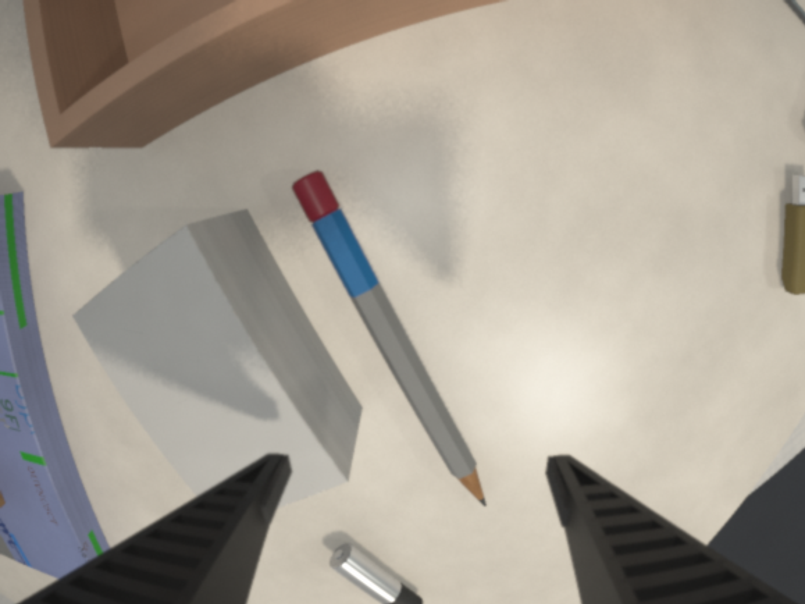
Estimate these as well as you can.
Relative to my gripper, is the block at 224,361 on the left or the right?
(A) right (B) left

B

Which side of the fingers is the plug at 802,237 on, and how far over?
(A) 15.0 cm left (B) 15.0 cm right

B

In the wrist view, how should the gripper be shifted to sit in line with the pencil at 385,326?

1.1 cm left; 1.7 cm up.

If the jaws kept going straight ahead, would they pass within 4.5 cm of the battery at 376,581?
(A) No (B) Yes

A

Is the gripper's aim off pixel 497,376 by no more than 1 cm?
(A) No (B) Yes

A

If I wanted my jaws lined up with pixel 700,473, how far would I slide sideways?
(A) 12.9 cm right (B) 12.9 cm left

A

Would moving the gripper 4.2 cm in its pointing direction leave it still before the plug at 802,237?
(A) Yes (B) No

A

